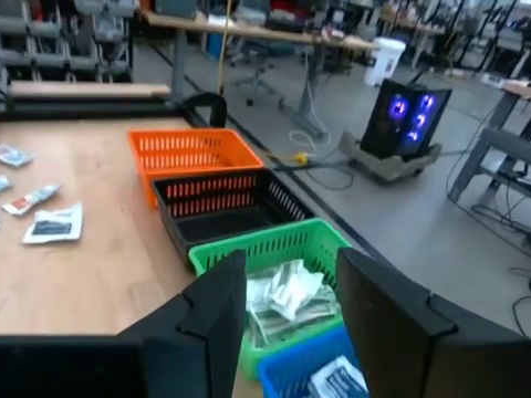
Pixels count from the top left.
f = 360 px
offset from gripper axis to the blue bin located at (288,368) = 0.011 m to the right, then 0.137 m down
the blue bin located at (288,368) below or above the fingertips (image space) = Below
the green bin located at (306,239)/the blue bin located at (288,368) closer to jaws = The blue bin
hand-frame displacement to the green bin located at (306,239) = 0.042 m to the right, then 0.113 m down, then 0.241 m forward
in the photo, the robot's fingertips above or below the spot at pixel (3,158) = Below
